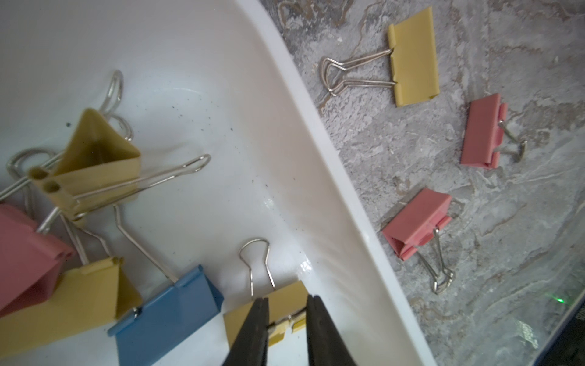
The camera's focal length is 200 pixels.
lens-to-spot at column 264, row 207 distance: 4.9 in.
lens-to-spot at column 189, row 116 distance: 4.2 in.
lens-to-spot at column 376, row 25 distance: 5.5 in.
